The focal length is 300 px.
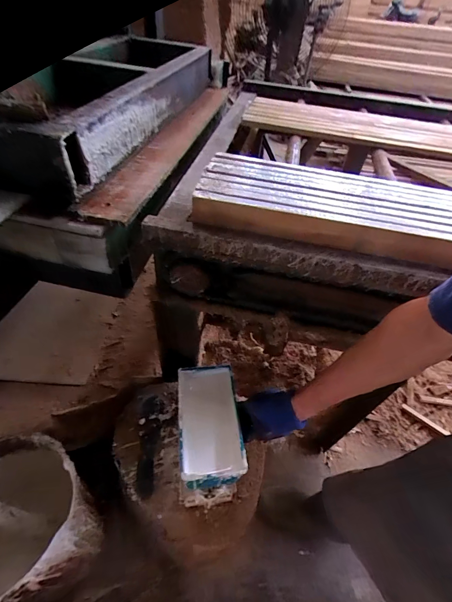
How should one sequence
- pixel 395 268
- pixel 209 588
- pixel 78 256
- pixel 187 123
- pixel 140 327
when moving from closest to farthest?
pixel 395 268 → pixel 78 256 → pixel 209 588 → pixel 187 123 → pixel 140 327

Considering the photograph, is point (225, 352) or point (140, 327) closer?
point (225, 352)

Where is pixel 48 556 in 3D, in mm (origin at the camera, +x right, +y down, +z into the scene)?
(-312, 449, 525)

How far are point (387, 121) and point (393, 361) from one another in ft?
3.34

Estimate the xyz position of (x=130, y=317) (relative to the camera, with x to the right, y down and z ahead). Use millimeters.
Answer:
(-494, 87, 1540)

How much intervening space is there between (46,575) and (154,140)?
972 mm

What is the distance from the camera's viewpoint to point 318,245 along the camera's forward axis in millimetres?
462

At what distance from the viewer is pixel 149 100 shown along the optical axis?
0.73m

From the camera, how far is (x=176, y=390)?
2.421ft

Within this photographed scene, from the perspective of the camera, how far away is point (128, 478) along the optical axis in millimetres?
592

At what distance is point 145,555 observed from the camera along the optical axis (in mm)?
780

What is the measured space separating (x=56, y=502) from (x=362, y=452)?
3.261ft

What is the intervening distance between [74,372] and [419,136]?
1.62 meters

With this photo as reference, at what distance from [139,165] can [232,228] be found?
36.2 centimetres

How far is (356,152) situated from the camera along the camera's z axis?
1353 millimetres

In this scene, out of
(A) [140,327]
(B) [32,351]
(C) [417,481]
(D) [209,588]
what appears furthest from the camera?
(A) [140,327]

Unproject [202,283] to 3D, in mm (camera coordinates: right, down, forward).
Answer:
(-43, -32, 543)

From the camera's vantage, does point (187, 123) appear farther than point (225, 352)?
No

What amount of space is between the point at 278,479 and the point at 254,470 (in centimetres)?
48.4

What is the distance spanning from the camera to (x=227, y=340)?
3.440 ft

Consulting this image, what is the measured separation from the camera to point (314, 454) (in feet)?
3.53

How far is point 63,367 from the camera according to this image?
1235 millimetres

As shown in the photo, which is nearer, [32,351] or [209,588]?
[209,588]
